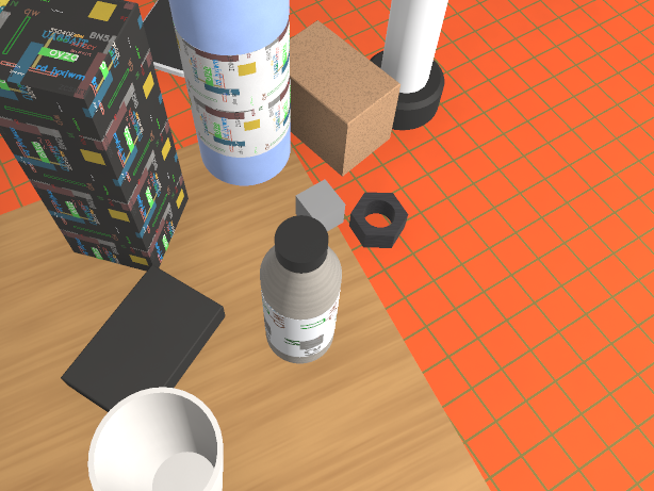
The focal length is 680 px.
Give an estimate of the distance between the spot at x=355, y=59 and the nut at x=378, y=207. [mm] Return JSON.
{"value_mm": 118}
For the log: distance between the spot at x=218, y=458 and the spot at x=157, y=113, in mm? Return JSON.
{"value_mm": 220}
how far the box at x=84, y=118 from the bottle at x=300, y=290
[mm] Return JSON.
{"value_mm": 150}
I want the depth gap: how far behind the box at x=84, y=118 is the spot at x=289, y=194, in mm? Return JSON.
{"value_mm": 203}
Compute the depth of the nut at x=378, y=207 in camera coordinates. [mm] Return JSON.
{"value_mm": 542}
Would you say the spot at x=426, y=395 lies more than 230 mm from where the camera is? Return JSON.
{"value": true}
